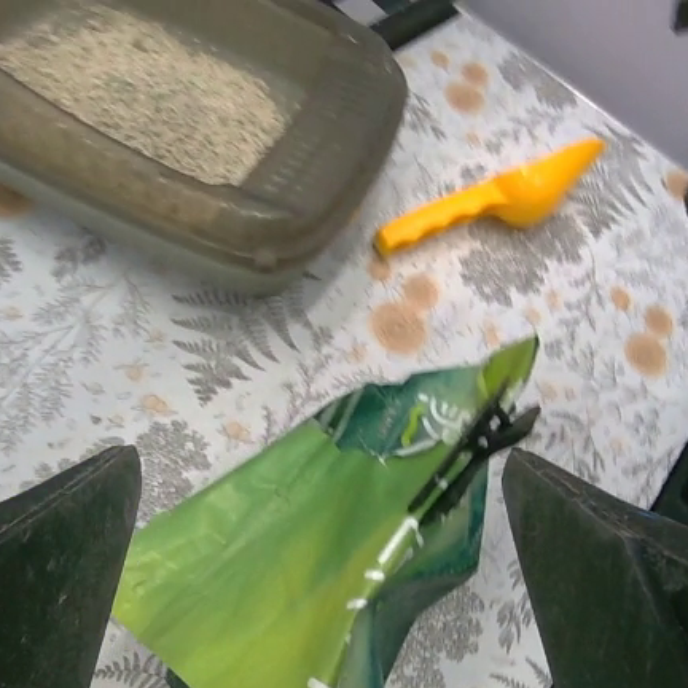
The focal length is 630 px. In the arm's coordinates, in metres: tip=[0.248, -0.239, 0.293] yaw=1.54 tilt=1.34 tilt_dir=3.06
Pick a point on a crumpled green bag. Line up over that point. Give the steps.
Crumpled green bag: pixel (277, 574)
Where the gripper would land: (260, 564)
Error right in the picture ≈ 0.006 m
Error up in the picture ≈ -0.005 m
Picture right, in the arm's axes = (cos(yaw), sin(yaw)) = (cos(1.54), sin(1.54)) = (0.031, 1.000)
Picture up, in the arm's axes = (-sin(yaw), cos(yaw)) = (-1.000, 0.031)
Move = error right * picture right + error up * picture up = 0.006 * (0.031, 1.000) + (-0.005) * (-1.000, 0.031) = (0.005, 0.006) m
Target = tip + move = (0.248, -0.239) + (0.005, 0.006) = (0.253, -0.233) m
Length of the move = sqrt(0.005^2 + 0.006^2) = 0.008 m
Lined up before the move (within 0.02 m)? 0.008 < 0.02, so yes
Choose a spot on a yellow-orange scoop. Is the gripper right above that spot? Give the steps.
Yellow-orange scoop: pixel (492, 195)
Where the gripper would land: (260, 564)
Error right in the picture ≈ 0.187 m
Error up in the picture ≈ 0.326 m
Picture right, in the arm's axes = (cos(yaw), sin(yaw)) = (cos(1.54), sin(1.54)) = (0.031, 1.000)
Picture up, in the arm's axes = (-sin(yaw), cos(yaw)) = (-1.000, 0.031)
Move = error right * picture right + error up * picture up = 0.187 * (0.031, 1.000) + 0.326 * (-1.000, 0.031) = (-0.320, 0.197) m
Target = tip + move = (0.248, -0.239) + (-0.320, 0.197) = (-0.072, -0.042) m
Length of the move = sqrt((-0.320)^2 + 0.197^2) = 0.376 m
Lined up (within 0.02 m)? 0.376 >= 0.02, so no
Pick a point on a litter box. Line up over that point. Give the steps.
Litter box: pixel (309, 239)
Where the gripper would land: (260, 564)
Error right in the picture ≈ 0.027 m
Error up in the picture ≈ 0.224 m
Picture right, in the arm's axes = (cos(yaw), sin(yaw)) = (cos(1.54), sin(1.54)) = (0.031, 1.000)
Picture up, in the arm's axes = (-sin(yaw), cos(yaw)) = (-1.000, 0.031)
Move = error right * picture right + error up * picture up = 0.027 * (0.031, 1.000) + 0.224 * (-1.000, 0.031) = (-0.223, 0.034) m
Target = tip + move = (0.248, -0.239) + (-0.223, 0.034) = (0.025, -0.205) m
Length of the move = sqrt((-0.223)^2 + 0.034^2) = 0.226 m
Lined up before the move (within 0.02 m)? 0.226 >= 0.02, so no
